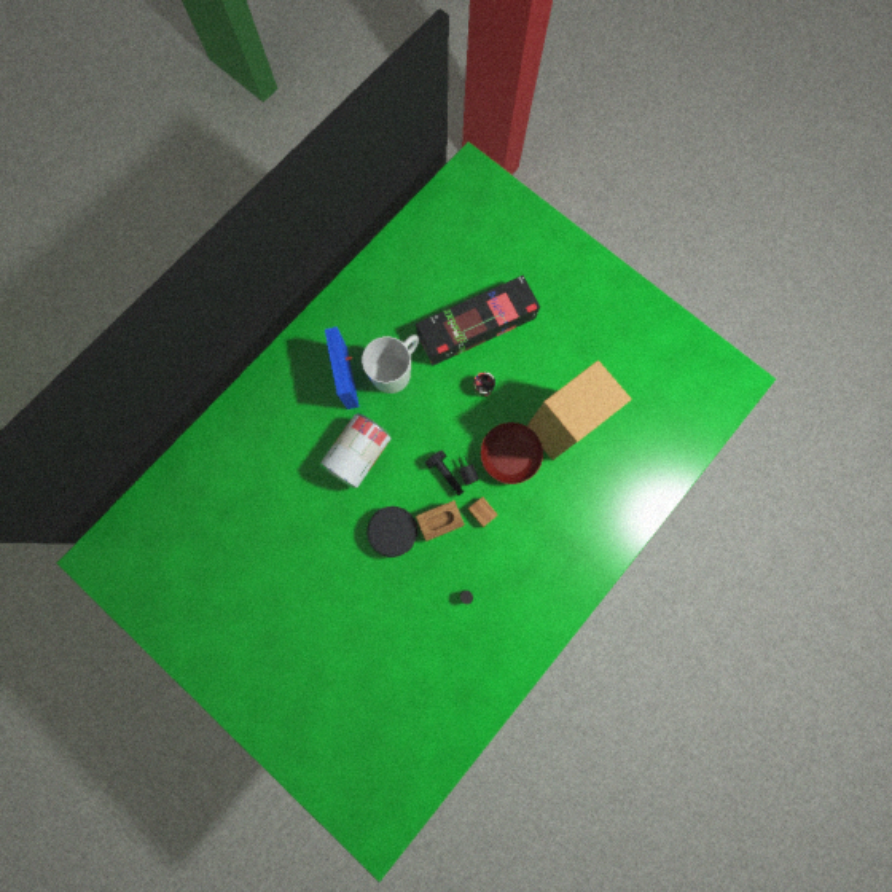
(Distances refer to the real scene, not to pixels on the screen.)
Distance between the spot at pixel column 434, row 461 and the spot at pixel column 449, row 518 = 0.100 m
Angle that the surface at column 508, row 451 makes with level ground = 0 degrees
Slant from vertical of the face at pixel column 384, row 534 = 90 degrees
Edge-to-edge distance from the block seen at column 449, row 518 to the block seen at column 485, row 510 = 0.018 m
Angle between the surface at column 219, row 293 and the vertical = 0 degrees
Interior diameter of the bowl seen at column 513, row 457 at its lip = 0.105 m
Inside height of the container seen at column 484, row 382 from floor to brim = 0.031 m
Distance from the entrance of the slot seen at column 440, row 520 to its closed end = 0.015 m
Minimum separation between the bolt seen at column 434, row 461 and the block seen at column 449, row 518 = 0.012 m
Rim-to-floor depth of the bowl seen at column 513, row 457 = 0.026 m
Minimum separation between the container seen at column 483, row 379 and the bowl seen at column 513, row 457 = 0.059 m
